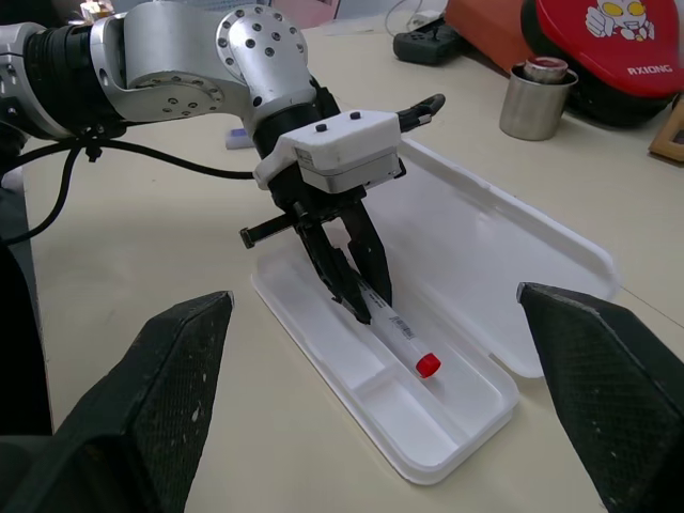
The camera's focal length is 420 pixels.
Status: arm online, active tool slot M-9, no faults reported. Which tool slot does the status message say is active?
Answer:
The active tool slot is M-9.
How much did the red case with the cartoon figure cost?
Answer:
Can't tell from the photo.
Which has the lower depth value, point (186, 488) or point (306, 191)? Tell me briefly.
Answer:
Looks like point (186, 488).
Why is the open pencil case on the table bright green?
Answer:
It's actually white.
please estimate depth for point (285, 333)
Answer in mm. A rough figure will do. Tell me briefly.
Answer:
The depth is 298 millimeters.
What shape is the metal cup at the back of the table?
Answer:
It is a cylinder with an open, round top.
